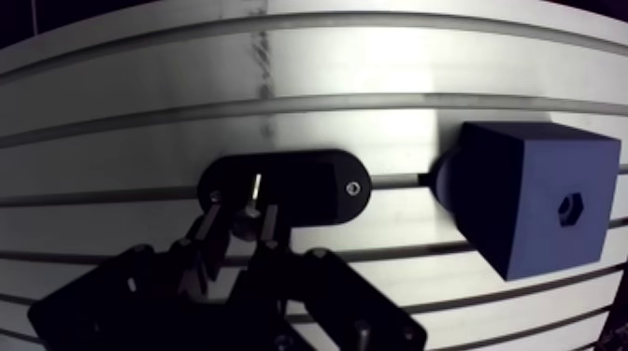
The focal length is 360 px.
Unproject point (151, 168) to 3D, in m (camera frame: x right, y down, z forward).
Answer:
(-0.101, -0.011, 0.214)

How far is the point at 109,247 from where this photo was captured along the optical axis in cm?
23.0

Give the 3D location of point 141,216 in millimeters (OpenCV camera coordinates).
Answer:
(-114, 21, 224)

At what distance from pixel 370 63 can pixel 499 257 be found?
13.0 centimetres

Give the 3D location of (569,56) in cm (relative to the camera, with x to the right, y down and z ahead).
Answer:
(18.5, -9.2, 19.3)

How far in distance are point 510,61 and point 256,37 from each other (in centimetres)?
16.1

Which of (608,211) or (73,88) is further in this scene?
(73,88)

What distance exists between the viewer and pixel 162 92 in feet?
0.658

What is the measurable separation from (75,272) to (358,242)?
0.223 m

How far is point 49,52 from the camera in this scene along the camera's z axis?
189mm

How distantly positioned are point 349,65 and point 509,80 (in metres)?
0.107

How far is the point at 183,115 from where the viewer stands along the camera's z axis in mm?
212

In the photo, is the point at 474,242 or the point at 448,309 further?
the point at 448,309

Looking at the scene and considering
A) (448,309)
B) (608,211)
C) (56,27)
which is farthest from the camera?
(448,309)

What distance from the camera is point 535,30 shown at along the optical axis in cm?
19.5

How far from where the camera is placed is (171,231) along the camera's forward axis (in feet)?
0.743

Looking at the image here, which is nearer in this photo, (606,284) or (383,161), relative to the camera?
(383,161)

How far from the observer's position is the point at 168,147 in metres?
0.210

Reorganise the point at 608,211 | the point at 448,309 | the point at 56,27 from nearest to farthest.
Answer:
the point at 608,211 → the point at 56,27 → the point at 448,309

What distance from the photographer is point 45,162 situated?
8.31 inches

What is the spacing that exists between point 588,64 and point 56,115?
385 mm

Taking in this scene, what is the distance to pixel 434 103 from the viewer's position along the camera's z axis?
0.211 metres

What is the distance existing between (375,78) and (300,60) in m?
0.045
